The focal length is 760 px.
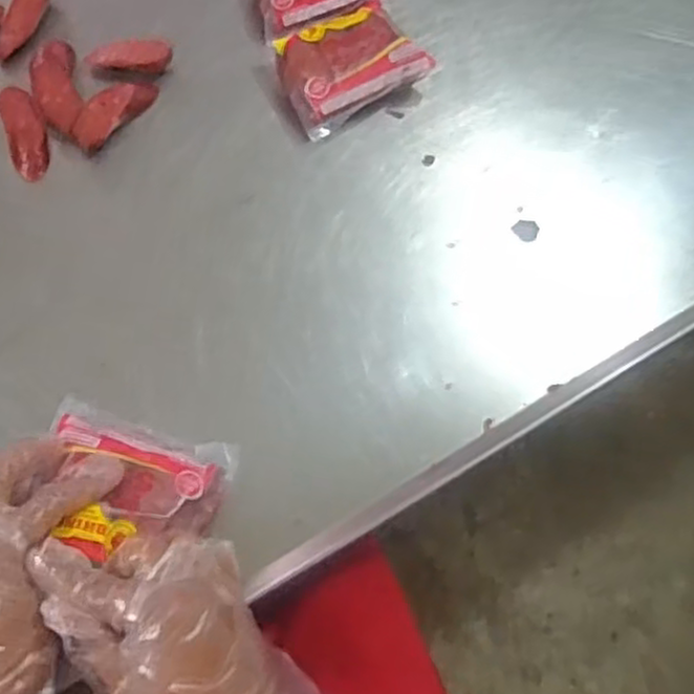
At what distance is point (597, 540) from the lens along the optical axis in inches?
56.19

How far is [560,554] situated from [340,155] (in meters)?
0.953

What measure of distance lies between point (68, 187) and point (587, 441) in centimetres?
108.4

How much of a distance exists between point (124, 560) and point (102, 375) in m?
0.173

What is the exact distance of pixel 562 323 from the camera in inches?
26.43

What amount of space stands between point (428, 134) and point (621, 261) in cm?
20.1

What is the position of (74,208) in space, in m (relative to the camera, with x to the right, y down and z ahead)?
(-0.251, -0.128, 0.659)

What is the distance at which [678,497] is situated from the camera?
1.470 meters

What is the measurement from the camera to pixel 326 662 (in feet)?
1.919

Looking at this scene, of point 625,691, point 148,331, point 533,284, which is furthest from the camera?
point 625,691

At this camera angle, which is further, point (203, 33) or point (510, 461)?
point (510, 461)

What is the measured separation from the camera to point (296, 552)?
0.568 metres

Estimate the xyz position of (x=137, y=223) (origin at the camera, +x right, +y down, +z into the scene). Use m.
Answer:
(-0.190, -0.111, 0.658)

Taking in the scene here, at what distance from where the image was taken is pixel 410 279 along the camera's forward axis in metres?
0.673

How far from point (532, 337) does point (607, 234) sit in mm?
127

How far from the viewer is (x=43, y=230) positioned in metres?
0.648

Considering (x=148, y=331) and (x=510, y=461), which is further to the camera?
(x=510, y=461)

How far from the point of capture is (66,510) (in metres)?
0.499

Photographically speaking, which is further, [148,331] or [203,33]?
[203,33]

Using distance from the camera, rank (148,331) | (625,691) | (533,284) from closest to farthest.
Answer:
(148,331) < (533,284) < (625,691)

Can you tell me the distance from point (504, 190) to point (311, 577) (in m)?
0.380

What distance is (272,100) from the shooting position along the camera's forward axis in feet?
2.323

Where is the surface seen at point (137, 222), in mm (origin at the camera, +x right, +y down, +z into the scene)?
(-190, -112, 658)
